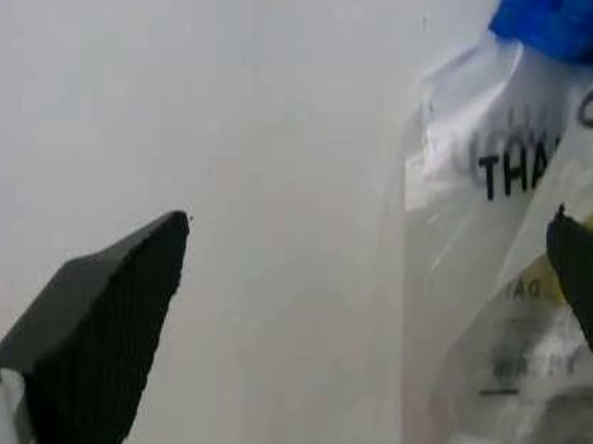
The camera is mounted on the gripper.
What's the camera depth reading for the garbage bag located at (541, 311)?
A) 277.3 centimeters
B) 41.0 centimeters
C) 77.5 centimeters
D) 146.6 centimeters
B
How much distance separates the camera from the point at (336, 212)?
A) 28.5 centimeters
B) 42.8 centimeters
B
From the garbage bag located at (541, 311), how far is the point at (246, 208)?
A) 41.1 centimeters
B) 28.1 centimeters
B
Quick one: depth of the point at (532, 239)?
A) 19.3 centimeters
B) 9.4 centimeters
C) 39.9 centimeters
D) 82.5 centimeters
C
